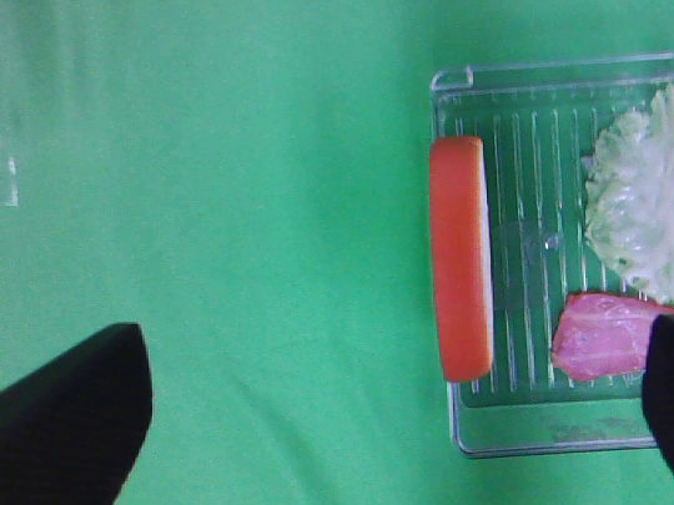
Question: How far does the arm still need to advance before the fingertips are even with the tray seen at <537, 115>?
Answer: 0.250 meters

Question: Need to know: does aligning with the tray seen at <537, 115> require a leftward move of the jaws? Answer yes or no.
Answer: no

